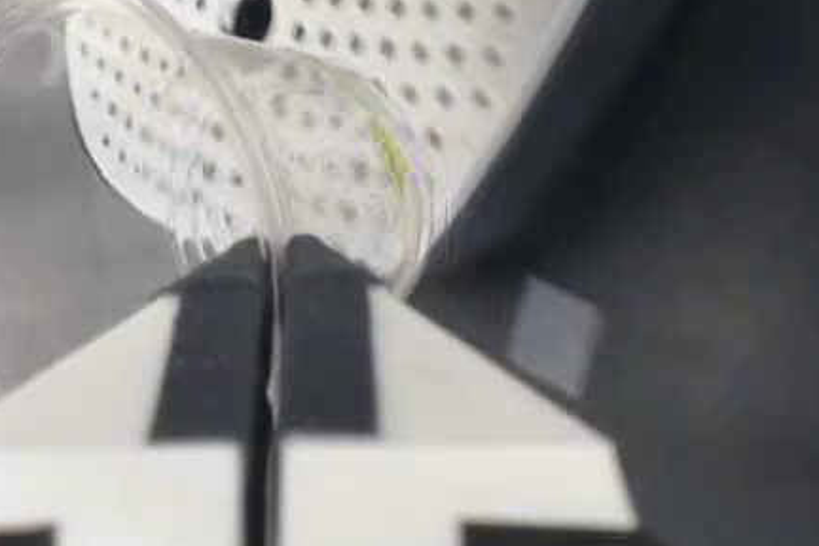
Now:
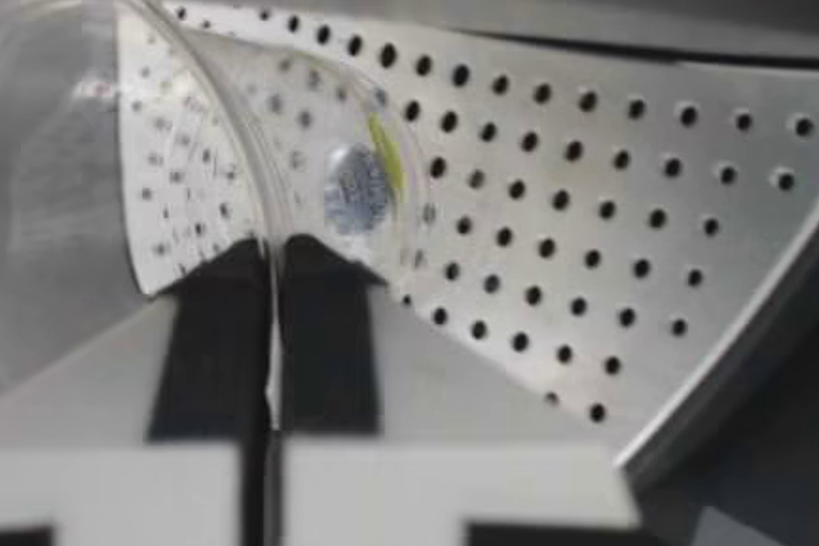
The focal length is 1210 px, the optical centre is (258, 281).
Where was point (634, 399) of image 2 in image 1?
[452, 168]
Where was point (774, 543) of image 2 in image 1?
[579, 302]
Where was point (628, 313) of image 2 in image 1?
[451, 101]
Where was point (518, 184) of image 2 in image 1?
[371, 5]
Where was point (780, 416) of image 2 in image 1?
[584, 195]
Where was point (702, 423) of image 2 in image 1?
[510, 190]
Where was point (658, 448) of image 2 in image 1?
[473, 209]
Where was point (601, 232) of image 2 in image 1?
[429, 33]
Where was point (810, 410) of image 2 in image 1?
[606, 187]
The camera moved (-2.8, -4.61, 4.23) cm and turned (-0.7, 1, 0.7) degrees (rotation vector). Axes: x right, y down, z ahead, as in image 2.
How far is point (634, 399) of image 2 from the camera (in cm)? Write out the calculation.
Match in image 1: (452, 168)
Lens distortion: small
Without the rotation = (452, 168) rotated by (0.7, -1, -0.7) degrees = (429, 151)
Shift in y = 151 − 399 = -248 px
Pixels from centre = 151 − 281 = -130 px
Depth = (focal length × move down − pixels from centre × move ahead) / shift = (1210 × (-4.61) − (-130) × 4.23) / (-248) = (-5578.1 − (-549.9)) / (-248) = -5028.2 / (-248) = 20.3 cm
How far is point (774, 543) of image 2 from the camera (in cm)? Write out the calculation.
Match in image 1: (579, 302)
Lens distortion: small
Without the rotation = (579, 302) rotated by (0.7, -1, -0.7) degrees = (557, 283)
Shift in y = 283 − 543 = -260 px
Pixels from centre = 283 − 281 = 2 px
Depth = (focal length × move down − pixels from centre × move ahead) / shift = (1210 × (-4.61) − 2 × 4.23) / (-260) = (-5578.1 − 8.46) / (-260) = -5586.56 / (-260) = 21.5 cm
